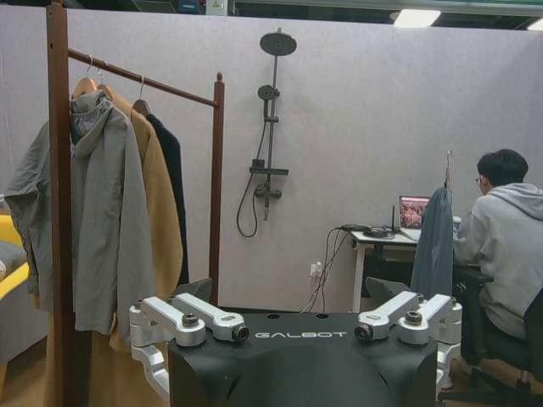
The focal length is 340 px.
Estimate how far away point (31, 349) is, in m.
1.989
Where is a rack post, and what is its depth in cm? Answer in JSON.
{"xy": [57, 20], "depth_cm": 82.6}
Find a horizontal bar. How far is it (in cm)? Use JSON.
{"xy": [178, 92], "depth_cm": 129.9}
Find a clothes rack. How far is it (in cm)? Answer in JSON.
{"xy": [59, 52], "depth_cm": 83.9}
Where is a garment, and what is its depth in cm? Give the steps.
Pixel: (501, 235)
Endpoints: (498, 186), (498, 327)
Apparent size = 327 − 186 = 141 px
Physical size ≈ 61.6 cm
Distance = focal length × physical size ÷ apparent size = 340 × 61.6 ÷ 141 = 148.5 cm
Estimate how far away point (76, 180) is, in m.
0.909
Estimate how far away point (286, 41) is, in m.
1.947
